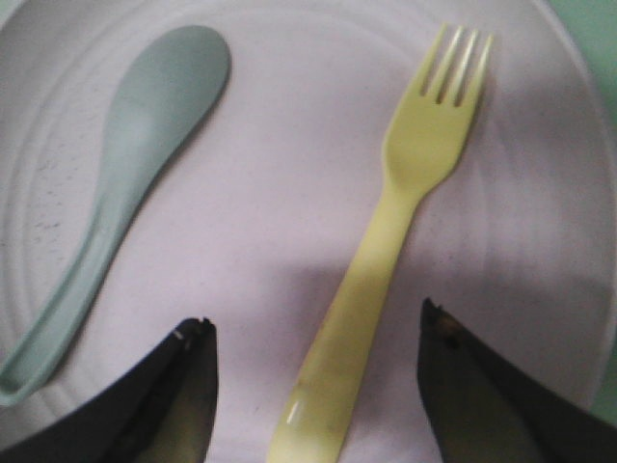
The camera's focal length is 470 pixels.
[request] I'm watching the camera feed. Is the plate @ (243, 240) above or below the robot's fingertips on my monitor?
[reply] Above
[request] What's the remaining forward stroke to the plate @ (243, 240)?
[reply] 2.6 inches
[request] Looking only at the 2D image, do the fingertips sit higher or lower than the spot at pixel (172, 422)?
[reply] Higher
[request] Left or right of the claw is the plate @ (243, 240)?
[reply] Left
